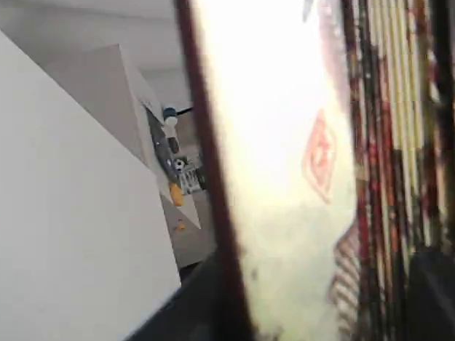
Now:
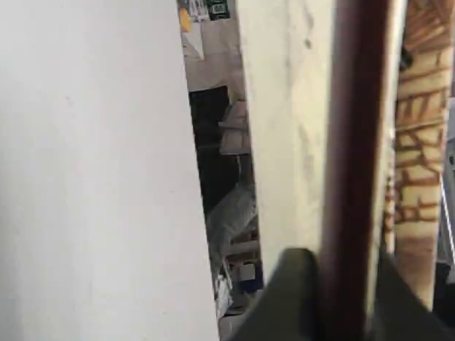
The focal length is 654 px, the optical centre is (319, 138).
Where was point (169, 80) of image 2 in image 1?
[156, 258]
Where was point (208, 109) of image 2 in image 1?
hidden
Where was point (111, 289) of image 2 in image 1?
out of view
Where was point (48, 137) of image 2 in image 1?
out of view
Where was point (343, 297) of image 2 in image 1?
on the gripper
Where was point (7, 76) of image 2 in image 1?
out of view
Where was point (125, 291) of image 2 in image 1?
out of view
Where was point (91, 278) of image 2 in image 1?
out of view
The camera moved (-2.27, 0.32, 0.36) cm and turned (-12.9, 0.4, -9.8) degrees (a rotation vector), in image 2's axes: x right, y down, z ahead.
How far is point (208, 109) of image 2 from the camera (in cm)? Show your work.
Same point in image 1: hidden, so can't triangulate
Depth ~ 326.2 cm
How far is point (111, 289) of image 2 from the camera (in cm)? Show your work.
Same point in image 1: out of view, so can't triangulate
Depth ~ 39.4 cm
